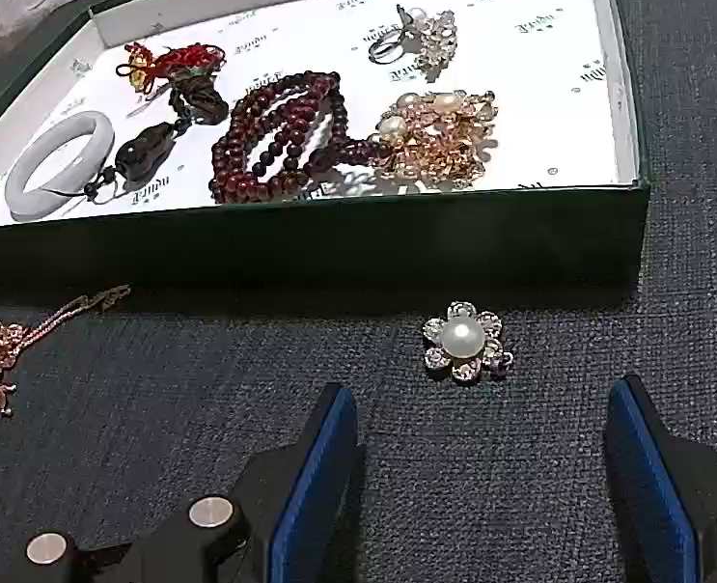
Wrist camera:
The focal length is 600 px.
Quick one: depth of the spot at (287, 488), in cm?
Around 9.1 centimetres
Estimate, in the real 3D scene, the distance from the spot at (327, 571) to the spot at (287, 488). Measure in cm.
Around 4.5 centimetres
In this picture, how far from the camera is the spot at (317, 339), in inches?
Around 6.4 inches
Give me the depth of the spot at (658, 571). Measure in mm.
Around 73 millimetres
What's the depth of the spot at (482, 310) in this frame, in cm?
Around 15.2 centimetres
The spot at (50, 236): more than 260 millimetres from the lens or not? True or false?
False
